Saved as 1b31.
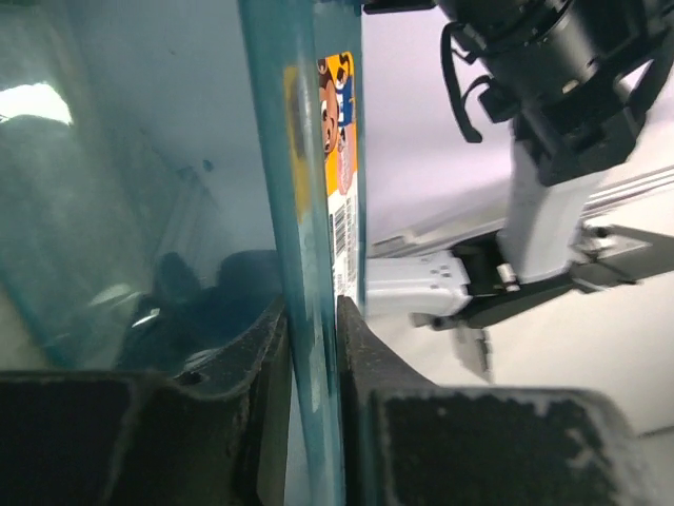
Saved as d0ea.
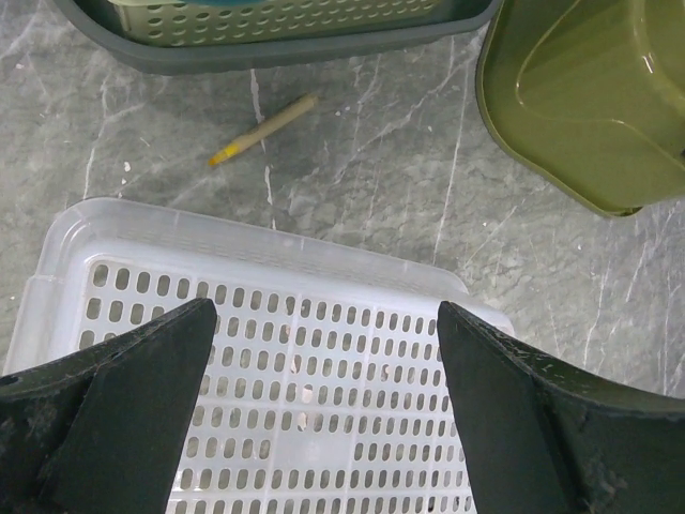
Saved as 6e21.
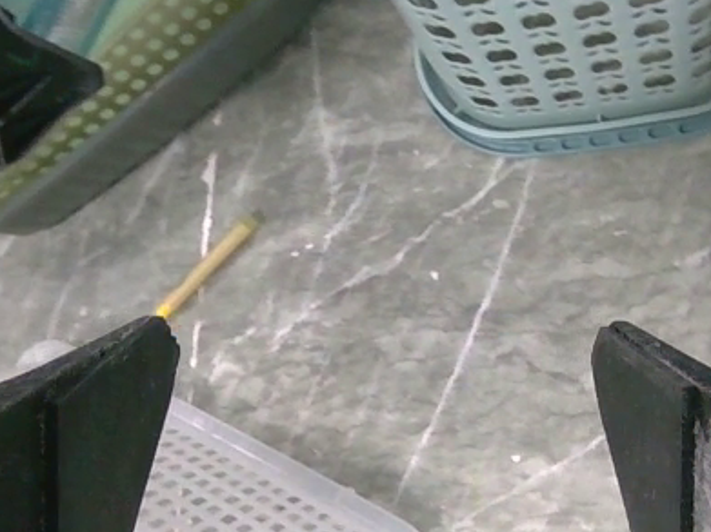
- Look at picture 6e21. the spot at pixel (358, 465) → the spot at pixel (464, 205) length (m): 0.157
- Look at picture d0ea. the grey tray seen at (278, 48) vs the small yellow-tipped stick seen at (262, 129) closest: grey tray
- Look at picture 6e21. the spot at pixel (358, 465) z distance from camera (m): 0.404
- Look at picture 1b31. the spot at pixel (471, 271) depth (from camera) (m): 0.458
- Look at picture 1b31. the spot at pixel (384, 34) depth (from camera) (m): 0.548
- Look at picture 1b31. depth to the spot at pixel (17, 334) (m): 0.278
